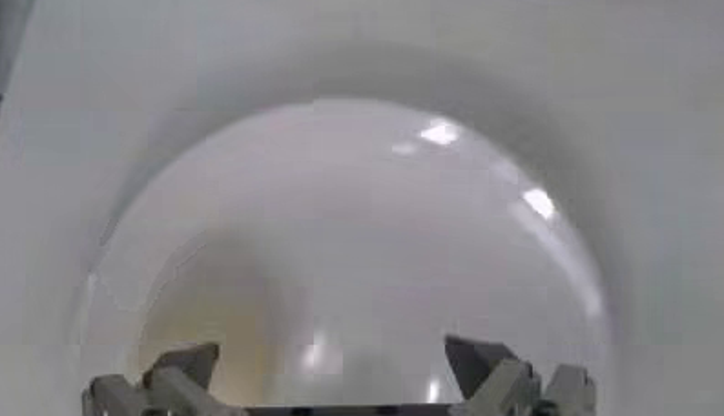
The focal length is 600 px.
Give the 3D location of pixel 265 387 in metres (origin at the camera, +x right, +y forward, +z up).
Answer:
(-0.059, 0.361, -0.109)

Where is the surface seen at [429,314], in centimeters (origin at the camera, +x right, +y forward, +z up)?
(4.1, 37.2, -6.6)

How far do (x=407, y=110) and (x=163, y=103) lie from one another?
0.150 m

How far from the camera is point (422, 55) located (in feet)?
1.261

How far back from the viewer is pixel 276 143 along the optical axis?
34.9 centimetres

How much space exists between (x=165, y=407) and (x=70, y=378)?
213mm

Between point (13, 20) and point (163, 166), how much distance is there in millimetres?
665

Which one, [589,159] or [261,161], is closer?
[261,161]

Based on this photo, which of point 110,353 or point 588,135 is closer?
point 110,353

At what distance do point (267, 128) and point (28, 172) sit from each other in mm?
152

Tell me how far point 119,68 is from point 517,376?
11.84 inches

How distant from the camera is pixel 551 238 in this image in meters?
0.364

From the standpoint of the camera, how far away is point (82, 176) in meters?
0.358

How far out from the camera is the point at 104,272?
335 millimetres

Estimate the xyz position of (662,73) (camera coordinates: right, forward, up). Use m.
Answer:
(0.192, 0.401, 0.086)

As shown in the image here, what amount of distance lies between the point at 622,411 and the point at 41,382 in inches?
14.33

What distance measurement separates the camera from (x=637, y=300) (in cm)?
39.3

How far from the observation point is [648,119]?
0.398m

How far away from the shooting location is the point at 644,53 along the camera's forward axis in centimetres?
40.0

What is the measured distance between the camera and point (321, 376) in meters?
0.365

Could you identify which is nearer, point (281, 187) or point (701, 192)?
point (281, 187)
